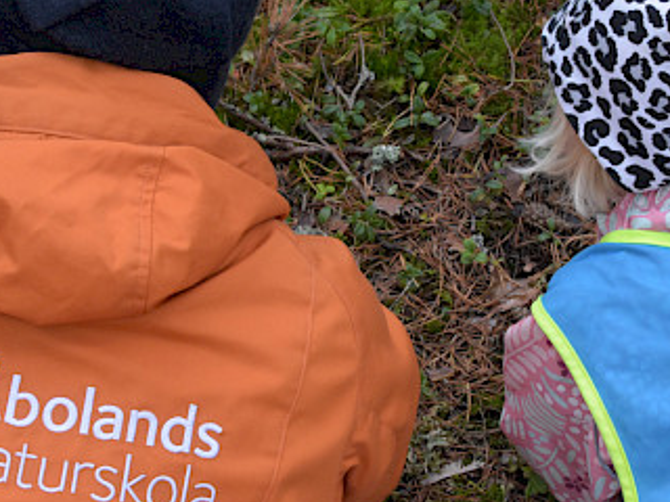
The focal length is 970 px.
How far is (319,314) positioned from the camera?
193cm

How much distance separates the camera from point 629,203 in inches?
86.4

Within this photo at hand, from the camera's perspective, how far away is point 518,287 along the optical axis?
296 cm

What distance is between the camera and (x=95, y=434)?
180 cm

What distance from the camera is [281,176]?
10.4ft

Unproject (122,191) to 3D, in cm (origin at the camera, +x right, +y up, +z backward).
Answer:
(-37, 10, -170)

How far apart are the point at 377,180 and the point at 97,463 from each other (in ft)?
5.18

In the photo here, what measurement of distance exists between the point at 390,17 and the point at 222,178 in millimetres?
1582

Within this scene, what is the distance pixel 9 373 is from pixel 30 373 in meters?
0.04

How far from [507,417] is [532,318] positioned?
395 mm

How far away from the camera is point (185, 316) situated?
184 cm

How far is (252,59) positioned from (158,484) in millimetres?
1738

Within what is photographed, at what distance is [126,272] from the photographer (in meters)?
1.66

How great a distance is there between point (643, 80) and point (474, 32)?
130 cm

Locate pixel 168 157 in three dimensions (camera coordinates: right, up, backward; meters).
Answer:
(-0.30, 0.17, -1.74)

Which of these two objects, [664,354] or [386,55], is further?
[386,55]

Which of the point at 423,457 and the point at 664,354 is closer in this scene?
the point at 664,354

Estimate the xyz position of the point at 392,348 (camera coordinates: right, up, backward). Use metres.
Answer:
(0.13, -0.23, -2.27)

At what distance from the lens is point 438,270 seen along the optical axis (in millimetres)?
2982

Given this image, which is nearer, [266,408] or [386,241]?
[266,408]

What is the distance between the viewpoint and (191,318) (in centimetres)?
184
